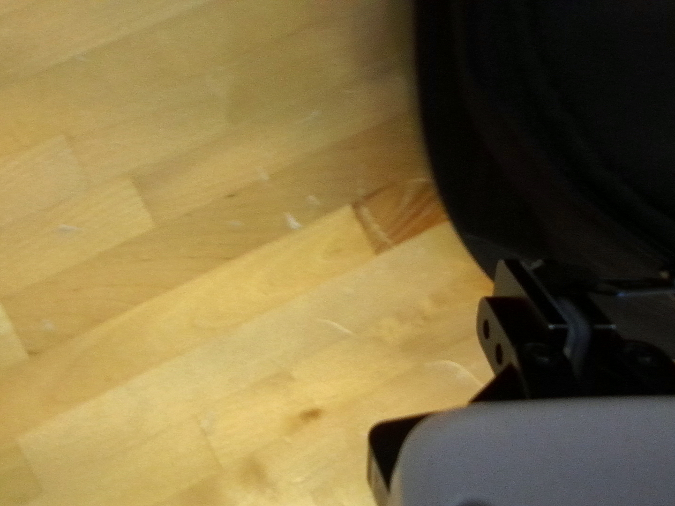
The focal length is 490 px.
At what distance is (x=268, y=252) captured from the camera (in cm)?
23.0

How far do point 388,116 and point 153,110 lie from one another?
0.358 feet

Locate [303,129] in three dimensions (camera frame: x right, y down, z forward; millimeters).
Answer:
(-16, -59, 234)

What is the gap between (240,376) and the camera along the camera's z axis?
0.23 metres

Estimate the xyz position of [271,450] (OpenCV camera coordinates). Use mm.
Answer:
(-31, 92, 227)

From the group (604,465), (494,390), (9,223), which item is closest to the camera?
(604,465)

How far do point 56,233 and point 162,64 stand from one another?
9.0 cm

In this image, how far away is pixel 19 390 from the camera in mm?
214

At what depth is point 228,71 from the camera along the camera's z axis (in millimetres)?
230

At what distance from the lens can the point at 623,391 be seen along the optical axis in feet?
0.36

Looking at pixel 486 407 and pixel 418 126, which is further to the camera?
pixel 418 126

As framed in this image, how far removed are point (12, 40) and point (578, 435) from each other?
0.26 m

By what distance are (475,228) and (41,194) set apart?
0.20 m

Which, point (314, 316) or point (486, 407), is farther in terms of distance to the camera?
point (314, 316)

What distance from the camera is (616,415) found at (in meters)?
0.08

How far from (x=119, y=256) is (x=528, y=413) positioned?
193mm

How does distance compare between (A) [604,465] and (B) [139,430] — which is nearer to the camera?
(A) [604,465]

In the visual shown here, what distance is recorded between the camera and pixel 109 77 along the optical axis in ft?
0.73

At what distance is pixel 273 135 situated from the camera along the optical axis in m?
0.23

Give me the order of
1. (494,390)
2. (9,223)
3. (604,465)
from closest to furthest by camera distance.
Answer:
(604,465) → (494,390) → (9,223)

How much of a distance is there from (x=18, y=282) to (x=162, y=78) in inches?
4.38

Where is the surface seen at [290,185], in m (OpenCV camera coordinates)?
(-0.022, -0.032, 0.232)

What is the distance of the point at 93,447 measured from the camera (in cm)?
21.7
